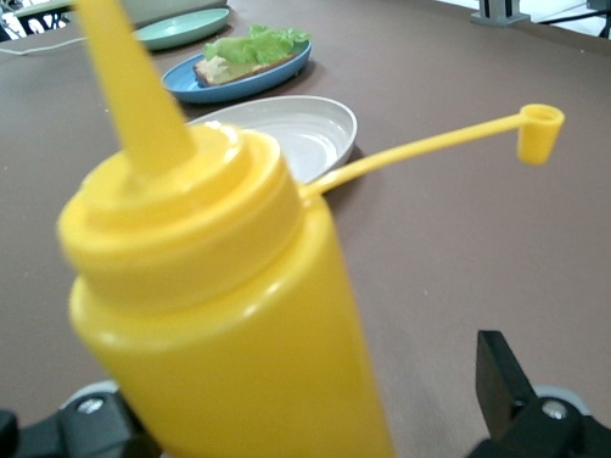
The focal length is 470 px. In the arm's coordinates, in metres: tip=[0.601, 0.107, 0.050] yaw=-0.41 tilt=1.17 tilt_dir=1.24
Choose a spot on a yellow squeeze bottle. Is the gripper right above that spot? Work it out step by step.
Yellow squeeze bottle: pixel (213, 305)
Going straight down, the gripper lands at: (373, 426)
Gap right in the picture ≈ 0.003 m
Gap up in the picture ≈ -0.063 m (measured in the arm's xy plane; from this camera angle, the point appears above the landing spot)
Picture right, in the arm's axes = (cos(yaw), sin(yaw)) = (cos(-0.41), sin(-0.41)) = (0.917, -0.399)
Picture up, in the arm's axes = (-sin(yaw), cos(yaw)) = (0.399, 0.917)
Move = gap right · picture right + gap up · picture up = 0.003 · (0.917, -0.399) + (-0.063) · (0.399, 0.917) = (-0.022, -0.059) m
Goal = tip + move = (0.601, 0.107) + (-0.022, -0.059) = (0.579, 0.048) m
Distance to move = √((-0.022)² + (-0.059)²) = 0.063 m
Lined up (within 0.02 m)? 0.063 ≥ 0.02, so no
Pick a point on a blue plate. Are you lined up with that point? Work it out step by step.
Blue plate: pixel (251, 87)
Going straight down, the gripper lands at: (373, 426)
Gap right in the picture ≈ -0.132 m
Gap up in the picture ≈ 0.403 m
Picture right, in the arm's axes = (cos(yaw), sin(yaw)) = (cos(-0.41), sin(-0.41)) = (0.917, -0.399)
Picture up, in the arm's axes = (-sin(yaw), cos(yaw)) = (0.399, 0.917)
Move = gap right · picture right + gap up · picture up = -0.132 · (0.917, -0.399) + 0.403 · (0.399, 0.917) = (0.040, 0.422) m
Goal = tip + move = (0.601, 0.107) + (0.040, 0.422) = (0.641, 0.529) m
Distance to move = √(0.040² + 0.422²) = 0.424 m
Lined up (within 0.02 m)? 0.424 ≥ 0.02, so no
